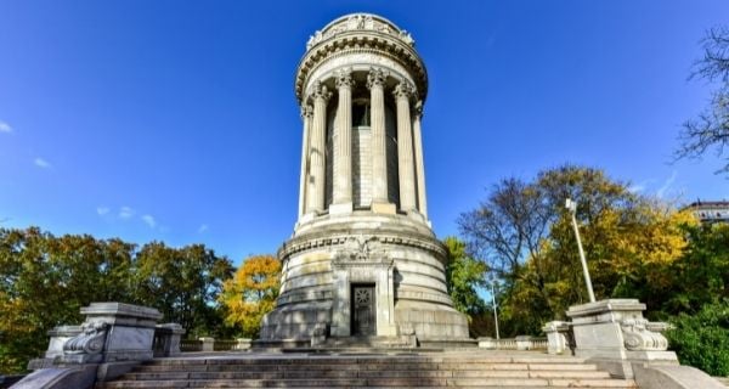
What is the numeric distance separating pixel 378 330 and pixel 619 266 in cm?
1575

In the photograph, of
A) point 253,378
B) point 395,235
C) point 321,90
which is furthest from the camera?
point 321,90

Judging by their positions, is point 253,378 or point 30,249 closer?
point 253,378

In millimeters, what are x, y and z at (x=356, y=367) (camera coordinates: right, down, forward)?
(-181, 3957, 8375)

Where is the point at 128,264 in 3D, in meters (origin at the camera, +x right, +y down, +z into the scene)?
(-21.99, 6.50, 34.09)

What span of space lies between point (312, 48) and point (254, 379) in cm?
2356

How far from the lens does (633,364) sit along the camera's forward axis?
7.66 meters

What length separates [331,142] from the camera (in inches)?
1047

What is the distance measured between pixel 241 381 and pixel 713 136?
14830 mm

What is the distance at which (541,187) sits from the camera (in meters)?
24.3

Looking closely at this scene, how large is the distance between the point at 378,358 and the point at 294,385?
7.57 feet

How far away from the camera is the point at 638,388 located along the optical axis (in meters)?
7.41

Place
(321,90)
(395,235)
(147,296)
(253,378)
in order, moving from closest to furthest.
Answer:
(253,378), (395,235), (321,90), (147,296)

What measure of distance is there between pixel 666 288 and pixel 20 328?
41523mm

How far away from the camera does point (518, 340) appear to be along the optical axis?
2175cm

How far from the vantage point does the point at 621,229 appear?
22.9 meters

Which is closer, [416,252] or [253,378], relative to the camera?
[253,378]

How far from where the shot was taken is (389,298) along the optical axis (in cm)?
1762

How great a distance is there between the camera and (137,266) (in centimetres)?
3538

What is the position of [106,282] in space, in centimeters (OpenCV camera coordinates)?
(-2173, 741, 3084)

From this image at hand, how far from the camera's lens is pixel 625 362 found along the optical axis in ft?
25.5

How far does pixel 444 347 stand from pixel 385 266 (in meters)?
4.52

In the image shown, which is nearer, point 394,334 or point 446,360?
point 446,360
